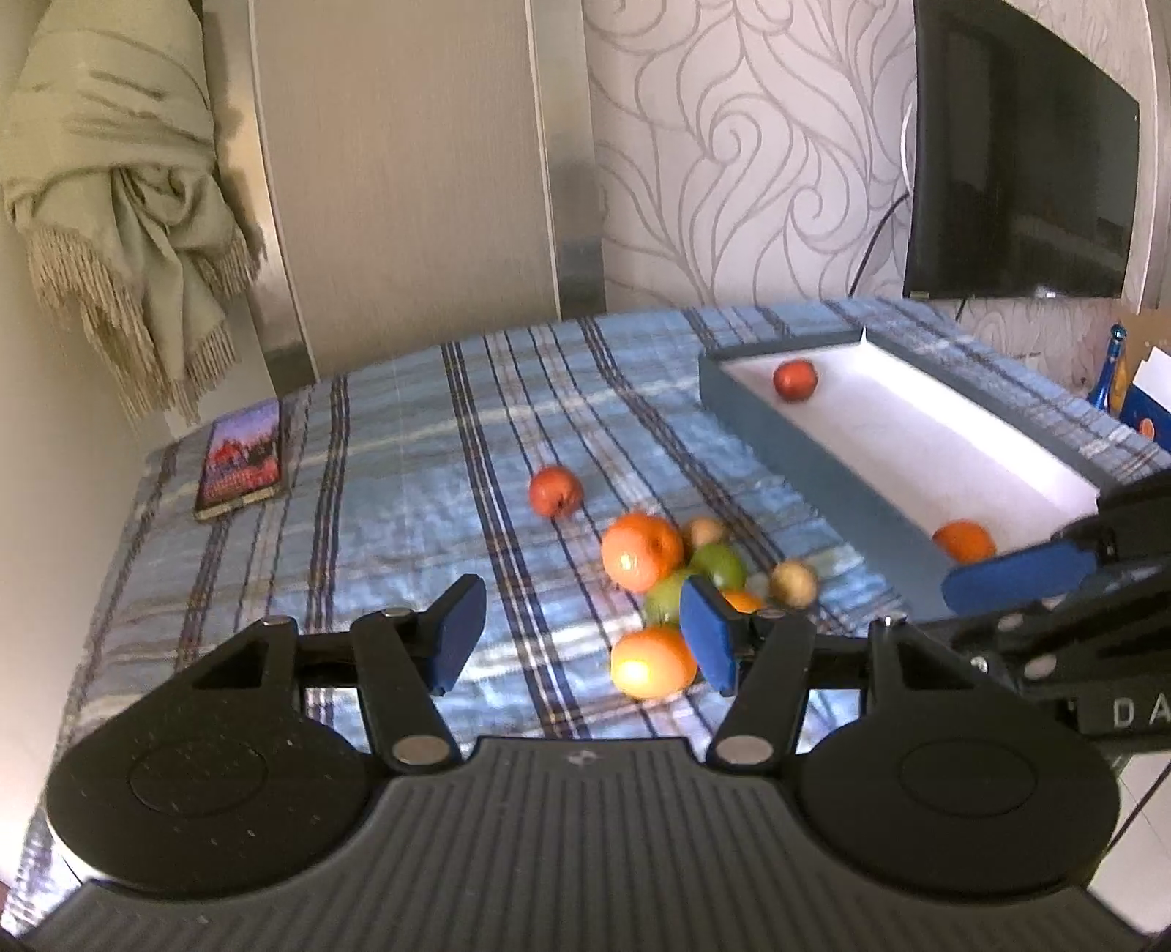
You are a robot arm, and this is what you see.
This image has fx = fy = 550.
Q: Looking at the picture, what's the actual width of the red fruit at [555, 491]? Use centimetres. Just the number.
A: 3.0
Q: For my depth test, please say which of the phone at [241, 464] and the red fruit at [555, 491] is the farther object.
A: phone
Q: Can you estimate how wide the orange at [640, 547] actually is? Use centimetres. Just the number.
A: 3.8
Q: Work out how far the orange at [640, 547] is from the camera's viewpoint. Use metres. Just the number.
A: 0.247
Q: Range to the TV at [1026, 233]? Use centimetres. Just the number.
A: 65.5
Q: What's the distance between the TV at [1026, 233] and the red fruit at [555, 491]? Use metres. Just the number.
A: 0.957
